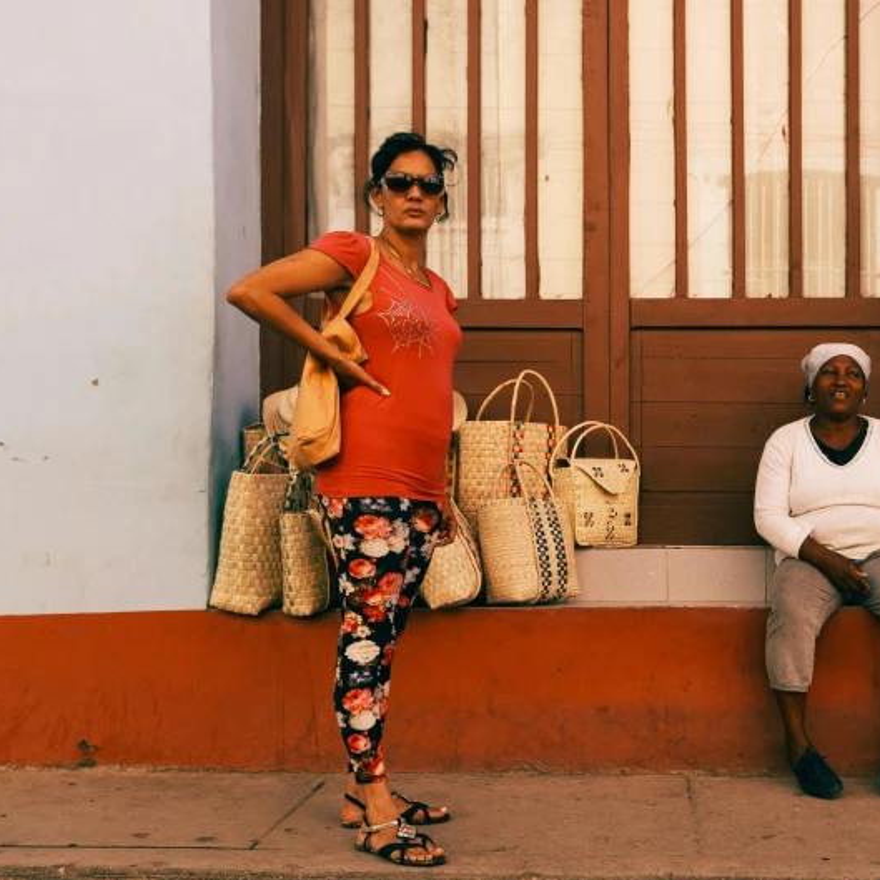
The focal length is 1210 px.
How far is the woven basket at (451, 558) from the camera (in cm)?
420.3
